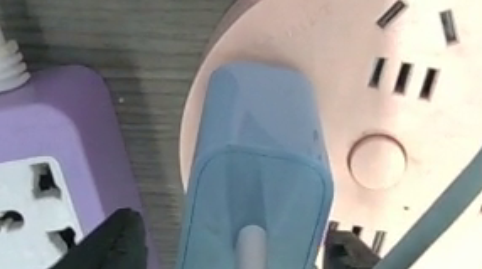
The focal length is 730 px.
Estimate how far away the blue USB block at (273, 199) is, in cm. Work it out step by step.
True size ≈ 2.6 cm
Edge pixels: (189, 184), (327, 210)
Size in the image = sqrt((327 - 189)^2 + (210 - 184)^2) = 140 px
Depth = focal length * true size / size in the image = 730 * 2.6 / 140 = 13.6 cm
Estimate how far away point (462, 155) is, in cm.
18.1
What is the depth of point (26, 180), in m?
0.190
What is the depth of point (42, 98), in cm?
18.5
